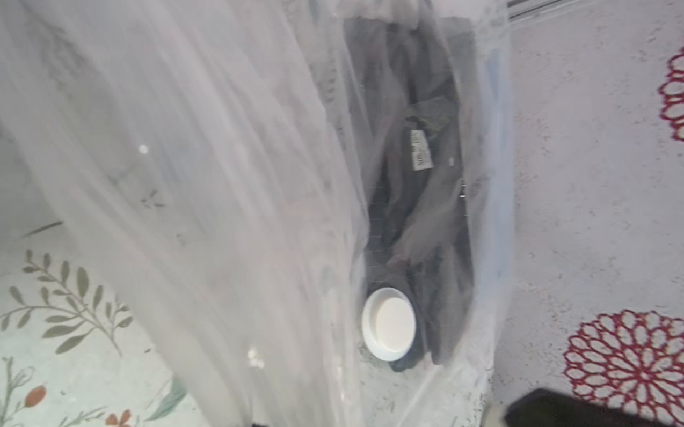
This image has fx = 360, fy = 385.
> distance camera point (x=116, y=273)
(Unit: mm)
130 millimetres
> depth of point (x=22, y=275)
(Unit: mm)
104 millimetres
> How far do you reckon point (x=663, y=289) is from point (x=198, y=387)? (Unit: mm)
657 millimetres
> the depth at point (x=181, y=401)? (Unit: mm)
152 millimetres
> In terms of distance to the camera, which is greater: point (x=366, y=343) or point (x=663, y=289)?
point (x=663, y=289)
